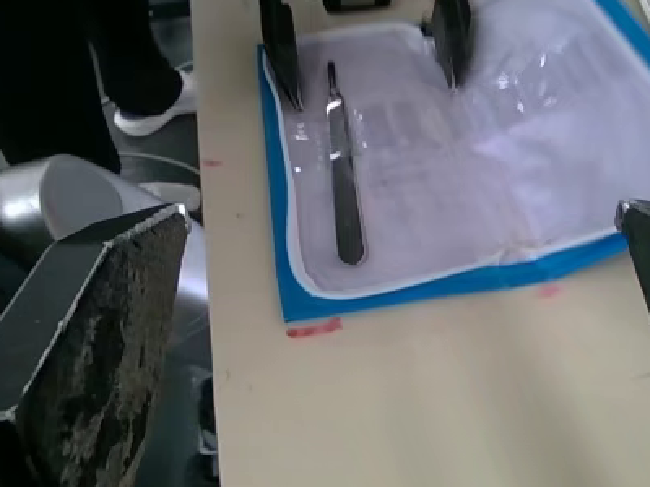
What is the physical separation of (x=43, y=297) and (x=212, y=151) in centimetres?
23.3

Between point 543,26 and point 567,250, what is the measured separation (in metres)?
0.12

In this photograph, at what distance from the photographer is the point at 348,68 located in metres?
0.31

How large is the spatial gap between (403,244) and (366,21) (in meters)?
0.15

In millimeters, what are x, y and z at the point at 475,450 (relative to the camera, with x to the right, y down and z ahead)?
(49, 66, 211)

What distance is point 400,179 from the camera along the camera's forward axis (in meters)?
0.27

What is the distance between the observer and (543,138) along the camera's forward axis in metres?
0.27

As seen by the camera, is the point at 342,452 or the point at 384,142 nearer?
the point at 342,452

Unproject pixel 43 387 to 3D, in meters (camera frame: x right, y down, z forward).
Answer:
(-0.026, 0.013, 0.060)

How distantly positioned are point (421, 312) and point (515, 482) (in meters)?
0.06

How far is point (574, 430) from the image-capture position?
212 mm

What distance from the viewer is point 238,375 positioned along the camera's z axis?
0.23m

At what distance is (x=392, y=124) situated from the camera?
0.950ft

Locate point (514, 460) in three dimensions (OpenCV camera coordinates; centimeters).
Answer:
(6.1, 6.9, 20.9)

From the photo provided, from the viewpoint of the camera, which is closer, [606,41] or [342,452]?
[342,452]

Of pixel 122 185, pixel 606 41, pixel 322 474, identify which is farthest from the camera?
pixel 122 185

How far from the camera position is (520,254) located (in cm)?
24.4

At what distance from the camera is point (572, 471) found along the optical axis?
0.675 feet

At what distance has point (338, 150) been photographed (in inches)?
11.10

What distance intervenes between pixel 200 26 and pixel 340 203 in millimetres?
154

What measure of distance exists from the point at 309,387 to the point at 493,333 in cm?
6.8

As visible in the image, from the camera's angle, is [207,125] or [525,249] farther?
[207,125]

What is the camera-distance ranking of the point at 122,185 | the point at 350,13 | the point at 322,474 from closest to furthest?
1. the point at 322,474
2. the point at 350,13
3. the point at 122,185
